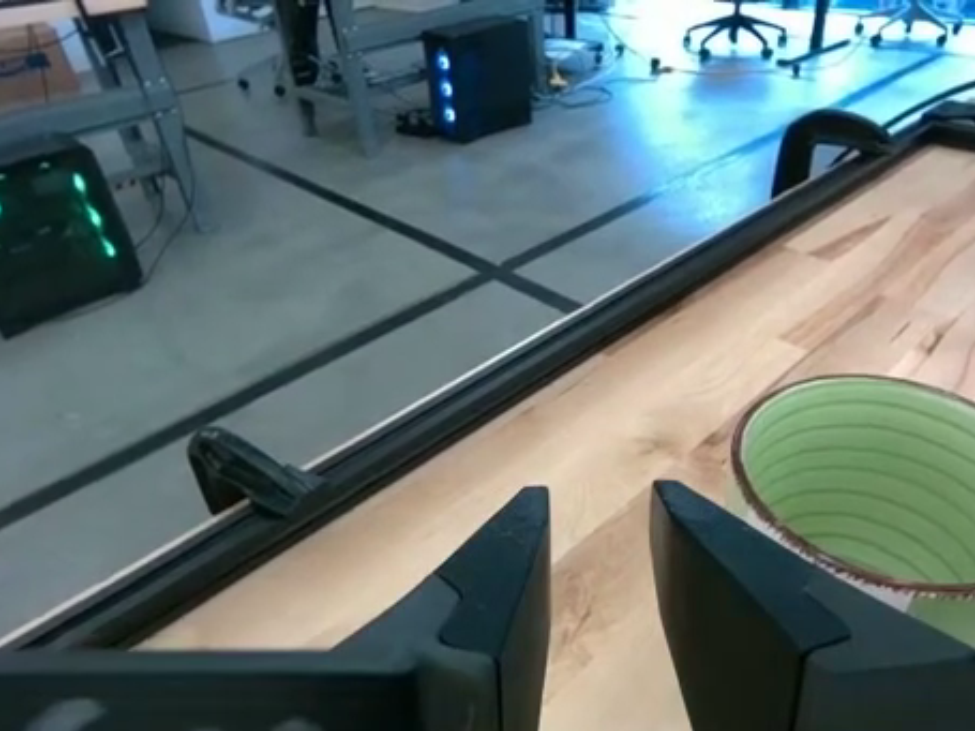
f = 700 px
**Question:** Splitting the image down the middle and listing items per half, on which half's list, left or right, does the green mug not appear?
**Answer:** left

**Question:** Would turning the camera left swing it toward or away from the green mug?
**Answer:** away from

